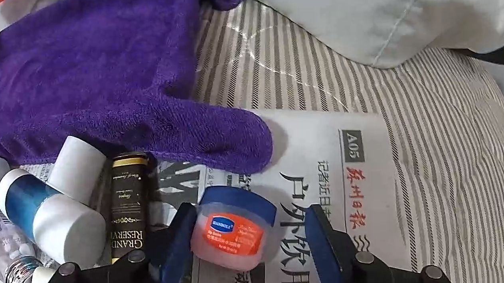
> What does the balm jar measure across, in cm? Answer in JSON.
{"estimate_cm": 3.2}
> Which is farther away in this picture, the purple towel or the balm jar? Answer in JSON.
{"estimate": "purple towel"}
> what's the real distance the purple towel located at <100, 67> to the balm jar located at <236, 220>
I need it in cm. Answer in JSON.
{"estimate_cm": 17.3}
